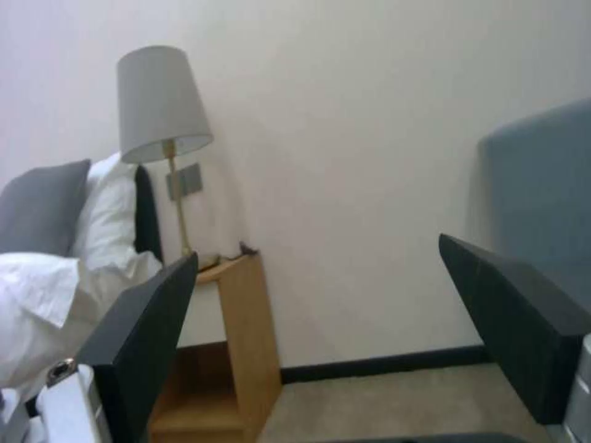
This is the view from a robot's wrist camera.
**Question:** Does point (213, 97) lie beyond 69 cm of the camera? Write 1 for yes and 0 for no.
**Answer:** 1

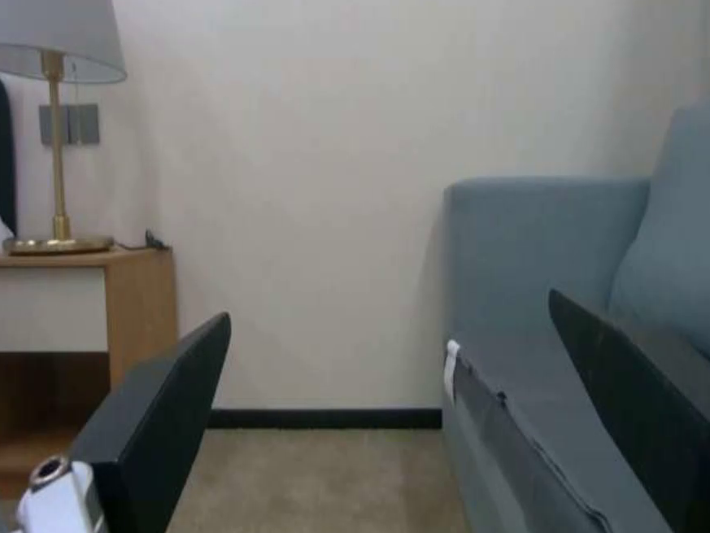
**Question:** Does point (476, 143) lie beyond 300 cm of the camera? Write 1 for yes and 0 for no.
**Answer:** 0

